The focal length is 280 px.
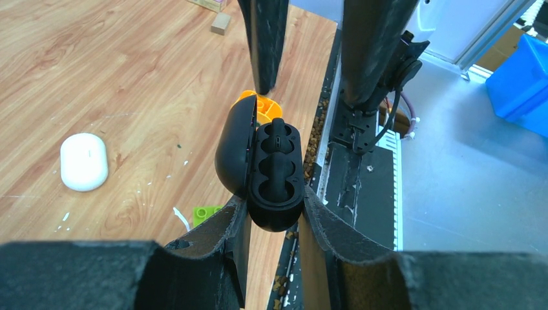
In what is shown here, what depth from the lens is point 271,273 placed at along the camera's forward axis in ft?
0.937

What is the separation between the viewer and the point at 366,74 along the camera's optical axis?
9.2 centimetres

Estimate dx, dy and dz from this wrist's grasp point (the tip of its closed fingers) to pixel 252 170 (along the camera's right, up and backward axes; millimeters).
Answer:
(-10, 12, 28)

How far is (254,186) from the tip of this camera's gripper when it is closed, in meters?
0.036

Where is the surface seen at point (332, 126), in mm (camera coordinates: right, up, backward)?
(82, 48, -429)

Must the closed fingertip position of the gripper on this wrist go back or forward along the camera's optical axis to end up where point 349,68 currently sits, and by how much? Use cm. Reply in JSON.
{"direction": "back", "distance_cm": 5.0}

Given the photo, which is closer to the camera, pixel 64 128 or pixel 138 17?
pixel 64 128

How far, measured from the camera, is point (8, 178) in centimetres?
27.0

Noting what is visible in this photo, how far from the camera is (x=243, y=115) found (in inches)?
4.98

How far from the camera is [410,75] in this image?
377mm

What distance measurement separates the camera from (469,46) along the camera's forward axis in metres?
0.634

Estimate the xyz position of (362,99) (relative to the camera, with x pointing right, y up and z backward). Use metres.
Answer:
(0.030, 0.021, -0.101)

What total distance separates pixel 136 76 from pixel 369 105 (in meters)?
0.350

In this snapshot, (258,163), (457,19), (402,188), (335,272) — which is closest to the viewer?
(335,272)

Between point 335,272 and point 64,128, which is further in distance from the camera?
point 64,128

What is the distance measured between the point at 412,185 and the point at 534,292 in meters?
0.408

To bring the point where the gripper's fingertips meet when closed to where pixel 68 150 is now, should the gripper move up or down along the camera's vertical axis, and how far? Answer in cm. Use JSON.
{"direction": "up", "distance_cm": 2.5}

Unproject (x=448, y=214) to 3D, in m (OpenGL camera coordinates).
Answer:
(0.239, -0.080, -0.390)

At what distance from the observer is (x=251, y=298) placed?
0.878ft

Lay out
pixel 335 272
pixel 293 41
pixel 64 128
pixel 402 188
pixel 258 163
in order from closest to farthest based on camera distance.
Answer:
pixel 335 272 → pixel 258 163 → pixel 64 128 → pixel 402 188 → pixel 293 41

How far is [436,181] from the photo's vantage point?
0.423 meters

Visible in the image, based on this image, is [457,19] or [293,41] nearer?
[293,41]

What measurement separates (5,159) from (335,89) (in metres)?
0.448

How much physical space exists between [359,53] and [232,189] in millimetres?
67

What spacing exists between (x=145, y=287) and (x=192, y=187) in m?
0.297

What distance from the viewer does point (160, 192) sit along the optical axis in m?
0.303

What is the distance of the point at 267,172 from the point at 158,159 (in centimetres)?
24.2
